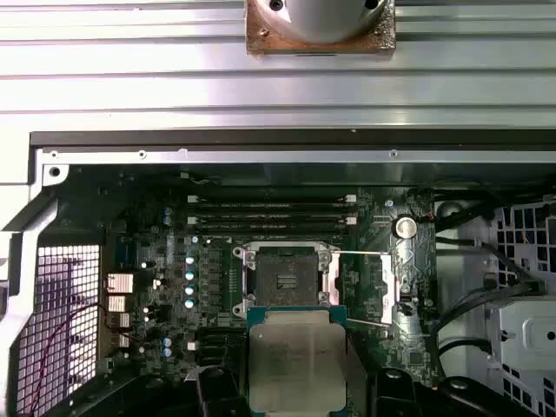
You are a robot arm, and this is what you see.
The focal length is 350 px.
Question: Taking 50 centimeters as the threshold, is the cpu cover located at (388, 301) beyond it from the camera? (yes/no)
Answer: no

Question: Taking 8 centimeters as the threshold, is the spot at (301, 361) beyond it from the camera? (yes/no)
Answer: yes

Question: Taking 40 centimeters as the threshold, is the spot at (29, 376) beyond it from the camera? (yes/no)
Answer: no

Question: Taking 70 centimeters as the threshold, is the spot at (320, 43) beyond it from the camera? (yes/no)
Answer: no

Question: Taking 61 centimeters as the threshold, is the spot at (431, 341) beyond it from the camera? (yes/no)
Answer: no

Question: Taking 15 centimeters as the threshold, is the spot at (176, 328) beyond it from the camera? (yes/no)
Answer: yes

